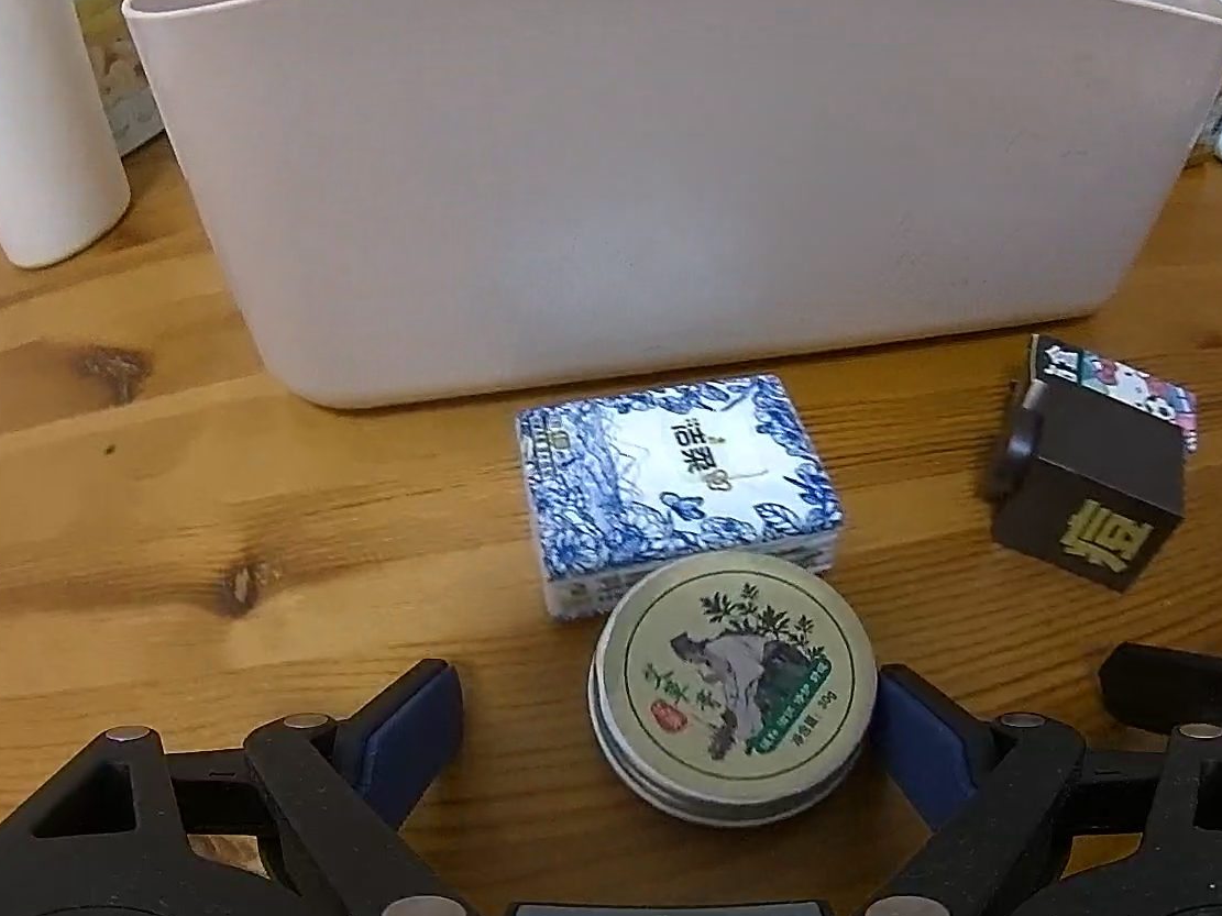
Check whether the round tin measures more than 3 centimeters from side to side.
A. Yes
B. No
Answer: A
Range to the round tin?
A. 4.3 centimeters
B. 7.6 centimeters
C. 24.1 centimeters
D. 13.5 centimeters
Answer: D
